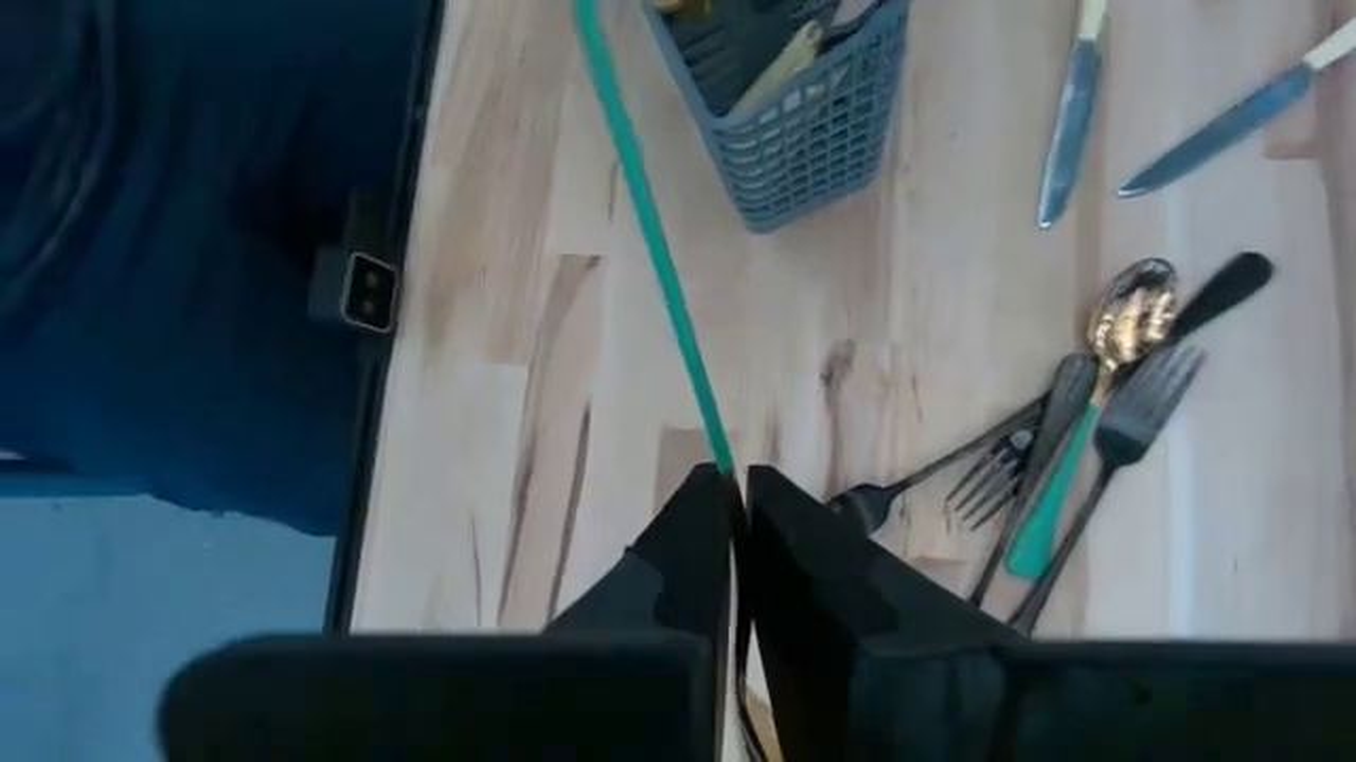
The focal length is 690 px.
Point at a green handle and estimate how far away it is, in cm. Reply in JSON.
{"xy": [1032, 547], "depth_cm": 34.4}
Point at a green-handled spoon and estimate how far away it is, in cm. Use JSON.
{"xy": [1132, 316], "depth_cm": 33.9}
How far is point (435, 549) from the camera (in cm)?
42.2
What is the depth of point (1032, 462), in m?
0.350
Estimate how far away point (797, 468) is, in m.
0.383
